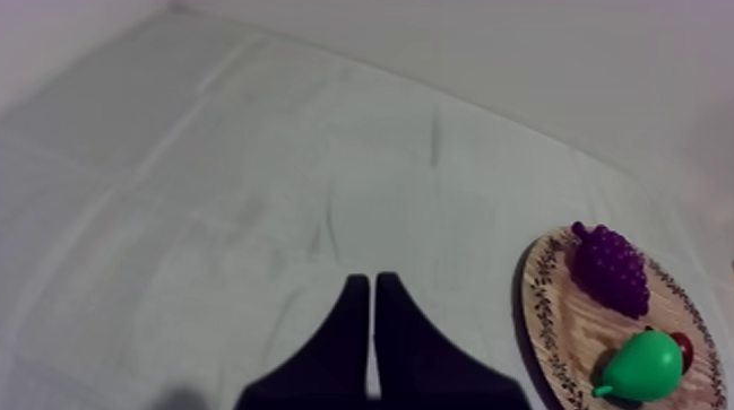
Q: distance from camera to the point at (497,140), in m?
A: 0.598 m
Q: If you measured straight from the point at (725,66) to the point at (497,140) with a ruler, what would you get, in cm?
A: 43.1 cm
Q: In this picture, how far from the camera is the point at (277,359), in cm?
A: 28.9 cm
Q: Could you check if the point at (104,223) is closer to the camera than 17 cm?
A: No
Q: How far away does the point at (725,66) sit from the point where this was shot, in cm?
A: 50.6 cm
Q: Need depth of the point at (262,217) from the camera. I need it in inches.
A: 15.0 in
